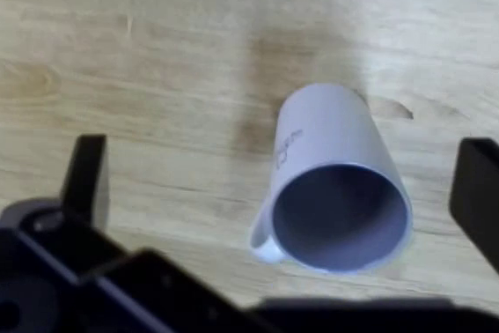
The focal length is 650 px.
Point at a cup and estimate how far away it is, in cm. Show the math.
Position in the image: (333, 214)
Opposite edges: (321, 271), (362, 100)
Size in the image = √((362 − 321)² + (271 − 100)²) = 176 px
Actual size ≈ 12.4 cm
Distance = focal length × actual size ÷ size in the image = 650 × 12.4 ÷ 176 = 45.8 cm
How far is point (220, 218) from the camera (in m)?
0.558
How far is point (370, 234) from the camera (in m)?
0.418
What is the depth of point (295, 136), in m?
0.424
